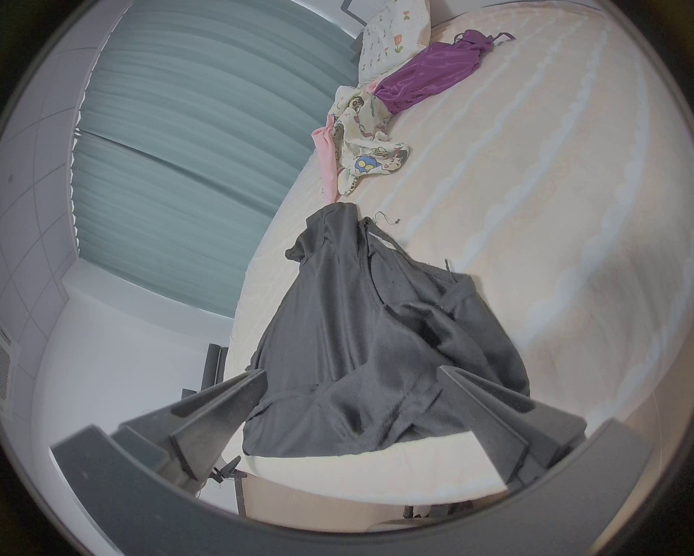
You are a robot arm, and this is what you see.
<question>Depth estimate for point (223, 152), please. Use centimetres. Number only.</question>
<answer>116.5</answer>
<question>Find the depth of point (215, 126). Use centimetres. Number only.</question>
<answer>100.9</answer>
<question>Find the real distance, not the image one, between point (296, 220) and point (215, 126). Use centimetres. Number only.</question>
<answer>133.5</answer>
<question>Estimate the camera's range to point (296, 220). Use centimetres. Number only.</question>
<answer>63.1</answer>
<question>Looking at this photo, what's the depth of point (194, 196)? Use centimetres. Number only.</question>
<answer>129.5</answer>
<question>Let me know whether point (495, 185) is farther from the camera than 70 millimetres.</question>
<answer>yep</answer>
